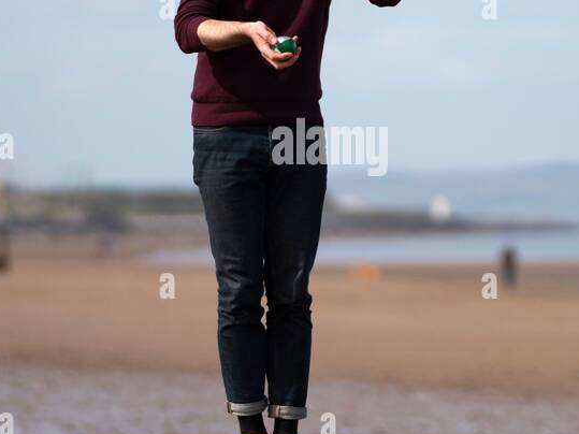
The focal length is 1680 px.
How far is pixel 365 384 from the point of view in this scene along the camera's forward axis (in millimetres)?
27838

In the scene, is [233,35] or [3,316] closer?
[233,35]

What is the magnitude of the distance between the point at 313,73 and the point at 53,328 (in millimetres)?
32888

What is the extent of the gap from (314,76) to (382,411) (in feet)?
54.8

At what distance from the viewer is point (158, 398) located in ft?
83.5

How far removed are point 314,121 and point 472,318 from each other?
3597cm

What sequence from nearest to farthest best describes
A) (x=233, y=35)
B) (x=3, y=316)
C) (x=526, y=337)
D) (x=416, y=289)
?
(x=233, y=35) < (x=526, y=337) < (x=3, y=316) < (x=416, y=289)

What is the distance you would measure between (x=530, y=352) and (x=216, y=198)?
26.4 m

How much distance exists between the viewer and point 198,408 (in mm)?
24007

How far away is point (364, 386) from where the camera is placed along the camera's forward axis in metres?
27.5

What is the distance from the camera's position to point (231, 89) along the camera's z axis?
753 cm

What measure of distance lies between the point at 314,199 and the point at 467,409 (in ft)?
56.5

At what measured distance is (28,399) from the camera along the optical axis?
83.0 ft

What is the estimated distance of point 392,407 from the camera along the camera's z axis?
24504 mm

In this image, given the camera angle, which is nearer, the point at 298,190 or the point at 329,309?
the point at 298,190

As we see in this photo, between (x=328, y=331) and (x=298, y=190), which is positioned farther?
(x=328, y=331)

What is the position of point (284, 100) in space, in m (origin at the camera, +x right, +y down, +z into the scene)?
(-0.02, -0.52, 7.54)

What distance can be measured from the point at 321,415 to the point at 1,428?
172 inches

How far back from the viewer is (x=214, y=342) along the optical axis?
3455 cm

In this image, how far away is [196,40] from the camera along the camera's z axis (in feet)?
24.3

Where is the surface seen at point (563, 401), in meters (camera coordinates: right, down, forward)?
(4.17, 2.80, 25.57)

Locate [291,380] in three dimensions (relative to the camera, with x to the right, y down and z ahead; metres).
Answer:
(0.01, 0.75, 7.76)

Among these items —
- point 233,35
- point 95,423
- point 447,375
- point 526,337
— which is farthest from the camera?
point 526,337
